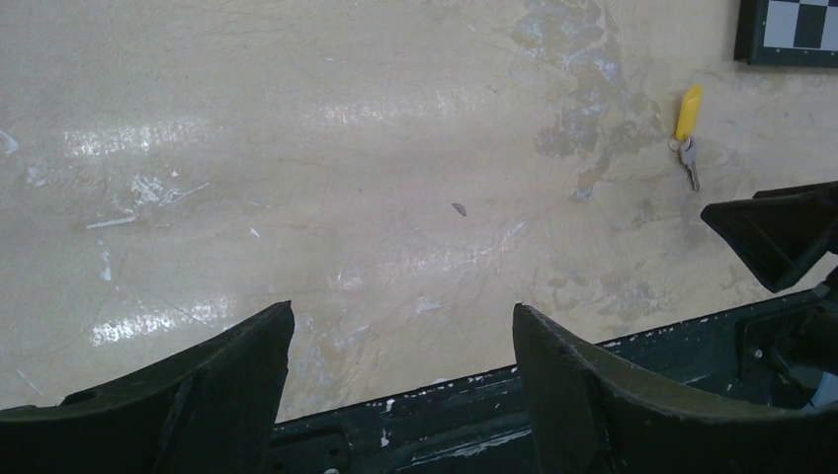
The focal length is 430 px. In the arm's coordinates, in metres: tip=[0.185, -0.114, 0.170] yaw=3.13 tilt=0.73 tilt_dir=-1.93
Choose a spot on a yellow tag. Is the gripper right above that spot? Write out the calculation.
Yellow tag: pixel (688, 112)
Where the gripper would land: (344, 239)
Error right in the image ≈ 0.290 m
Error up in the image ≈ 0.101 m
Image right, in the arm's axes = (cos(yaw), sin(yaw)) = (cos(3.13), sin(3.13)) = (-1.000, 0.012)
Image up, in the arm's axes = (-sin(yaw), cos(yaw)) = (-0.012, -1.000)
Move = error right × image right + error up × image up = 0.290 × (-1.000, 0.012) + 0.101 × (-0.012, -1.000) = (-0.291, -0.098) m
New position = tip + move = (0.185, -0.114) + (-0.291, -0.098) = (-0.106, -0.212) m
Distance to move = √((-0.291)² + (-0.098)²) = 0.307 m
Lined up (within 0.02 m)? 0.307 ≥ 0.02, so no
